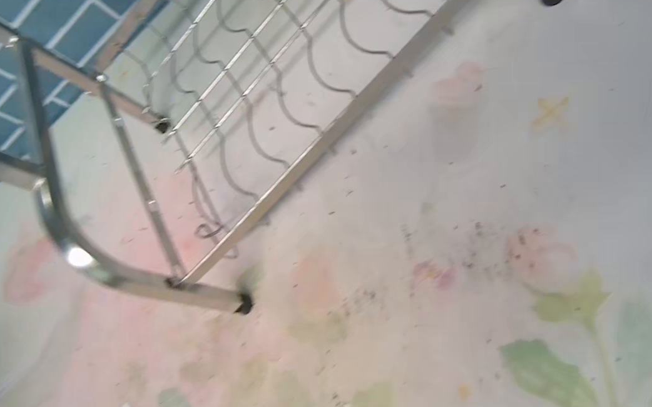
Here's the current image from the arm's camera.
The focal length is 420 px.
So how much further back is point (468, 222) than point (544, 316), then (millimetres)?
37

What's farther from the viewpoint: point (552, 392) or point (392, 390)?
point (392, 390)

What distance is there between point (544, 316) and point (468, 222) (millimetres)?
70

Would you say point (508, 209) lies more than 100mm from where the camera is? (Y/N)
Y

What's the depth to point (487, 404) (millimetres)?
244

Looking at this photo, what's the depth of point (40, 277) (millimetres)?
523

From point (508, 209), how far is point (552, 392) (millimetres)?
103

